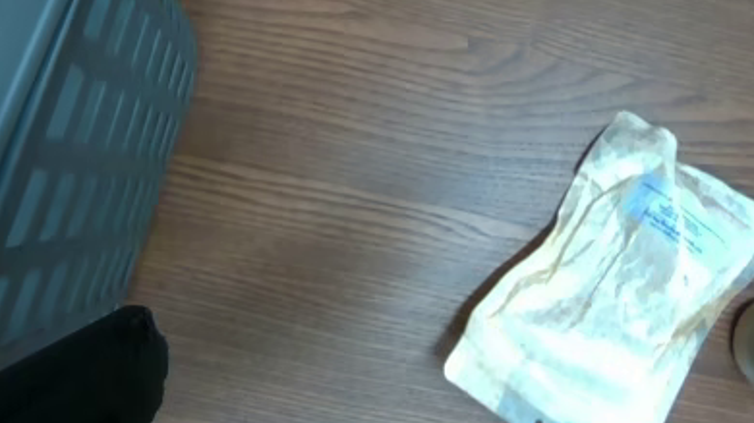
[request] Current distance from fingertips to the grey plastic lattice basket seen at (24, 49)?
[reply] Around 14.1 centimeters
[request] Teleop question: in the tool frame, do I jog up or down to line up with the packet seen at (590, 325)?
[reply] Down
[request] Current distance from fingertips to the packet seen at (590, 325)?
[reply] Around 34.4 centimeters
